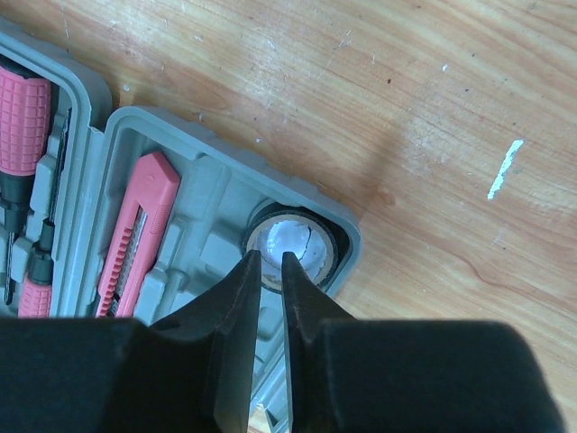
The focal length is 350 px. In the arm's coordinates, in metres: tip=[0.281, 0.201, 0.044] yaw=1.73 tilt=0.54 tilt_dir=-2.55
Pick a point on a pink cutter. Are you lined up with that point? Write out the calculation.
Pink cutter: pixel (153, 184)
Spot straight below the gripper: (278, 247)
Offset right in the image ≈ -0.062 m
Offset up in the image ≈ 0.025 m
Image right, in the arm's axes = (cos(yaw), sin(yaw)) = (cos(1.73), sin(1.73)) = (-0.159, 0.987)
Image up, in the arm's axes = (-sin(yaw), cos(yaw)) = (-0.987, -0.159)
Move = offset right * image right + offset up * image up = -0.062 * (-0.159, 0.987) + 0.025 * (-0.987, -0.159) = (-0.015, -0.065) m
New position = tip + move = (0.281, 0.201) + (-0.015, -0.065) = (0.266, 0.136) m
Distance to move = sqrt((-0.015)^2 + (-0.065)^2) = 0.067 m
Lined up (within 0.02 m)? 0.067 >= 0.02, so no
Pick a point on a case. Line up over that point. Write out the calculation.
Case: pixel (227, 182)
Spot straight below the gripper: (278, 247)
Offset right in the image ≈ -0.027 m
Offset up in the image ≈ 0.026 m
Image right, in the arm's axes = (cos(yaw), sin(yaw)) = (cos(1.73), sin(1.73)) = (-0.159, 0.987)
Image up, in the arm's axes = (-sin(yaw), cos(yaw)) = (-0.987, -0.159)
Move = offset right * image right + offset up * image up = -0.027 * (-0.159, 0.987) + 0.026 * (-0.987, -0.159) = (-0.021, -0.031) m
New position = tip + move = (0.281, 0.201) + (-0.021, -0.031) = (0.260, 0.170) m
Distance to move = sqrt((-0.021)^2 + (-0.031)^2) = 0.037 m
Lined up before the move (within 0.02 m)? 0.037 >= 0.02, so no
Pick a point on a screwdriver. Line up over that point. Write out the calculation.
Screwdriver: pixel (24, 92)
Spot straight below the gripper: (278, 247)
Offset right in the image ≈ -0.114 m
Offset up in the image ≈ 0.066 m
Image right, in the arm's axes = (cos(yaw), sin(yaw)) = (cos(1.73), sin(1.73)) = (-0.159, 0.987)
Image up, in the arm's axes = (-sin(yaw), cos(yaw)) = (-0.987, -0.159)
Move = offset right * image right + offset up * image up = -0.114 * (-0.159, 0.987) + 0.066 * (-0.987, -0.159) = (-0.047, -0.123) m
New position = tip + move = (0.281, 0.201) + (-0.047, -0.123) = (0.234, 0.078) m
Distance to move = sqrt((-0.047)^2 + (-0.123)^2) = 0.132 m
Lined up before the move (within 0.02 m)? 0.132 >= 0.02, so no
